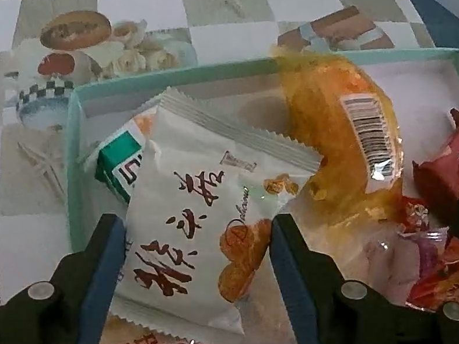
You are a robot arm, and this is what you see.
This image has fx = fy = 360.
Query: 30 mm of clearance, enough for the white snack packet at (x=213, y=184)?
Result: No.
